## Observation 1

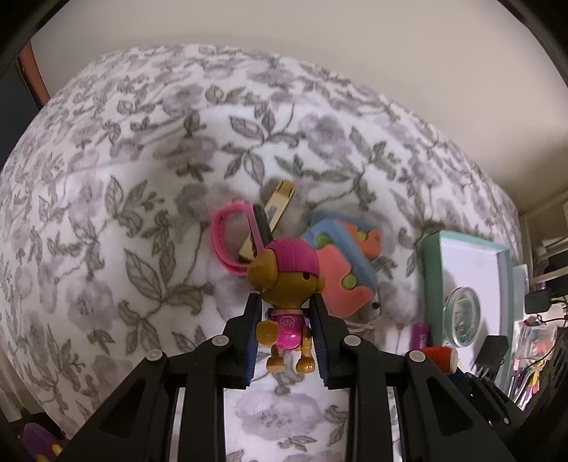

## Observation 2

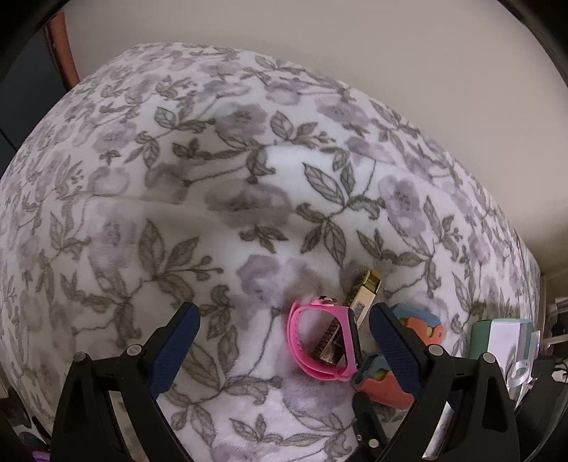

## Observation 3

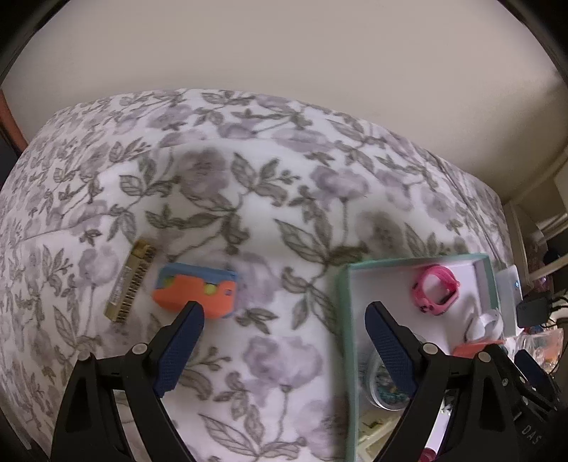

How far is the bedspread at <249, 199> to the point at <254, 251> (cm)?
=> roughly 5.6 cm
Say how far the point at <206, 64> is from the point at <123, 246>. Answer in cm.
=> roughly 31.5 cm
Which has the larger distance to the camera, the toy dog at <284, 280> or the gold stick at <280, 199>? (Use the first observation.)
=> the gold stick
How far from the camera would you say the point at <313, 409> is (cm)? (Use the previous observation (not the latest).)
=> roughly 13.9 cm
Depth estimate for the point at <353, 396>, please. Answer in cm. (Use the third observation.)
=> roughly 12.9 cm
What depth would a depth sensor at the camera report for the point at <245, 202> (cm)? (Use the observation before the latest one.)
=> roughly 18.5 cm
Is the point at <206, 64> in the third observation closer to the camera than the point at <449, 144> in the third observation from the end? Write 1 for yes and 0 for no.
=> 1
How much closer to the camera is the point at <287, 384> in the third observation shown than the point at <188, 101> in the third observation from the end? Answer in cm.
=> 7.2 cm
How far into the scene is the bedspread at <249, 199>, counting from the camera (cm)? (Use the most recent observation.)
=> roughly 21.5 cm
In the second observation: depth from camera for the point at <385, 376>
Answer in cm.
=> roughly 13.8 cm
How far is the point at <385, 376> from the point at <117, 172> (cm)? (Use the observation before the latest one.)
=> roughly 31.9 cm
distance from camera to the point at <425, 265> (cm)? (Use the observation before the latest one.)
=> roughly 19.4 cm
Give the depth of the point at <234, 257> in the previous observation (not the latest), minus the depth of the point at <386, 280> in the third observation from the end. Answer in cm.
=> -3.0 cm
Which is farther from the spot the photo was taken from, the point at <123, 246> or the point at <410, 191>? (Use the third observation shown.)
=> the point at <410, 191>
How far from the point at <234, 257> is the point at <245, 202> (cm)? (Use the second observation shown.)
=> roughly 5.0 cm
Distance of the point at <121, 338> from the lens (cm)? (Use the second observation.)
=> roughly 13.2 cm
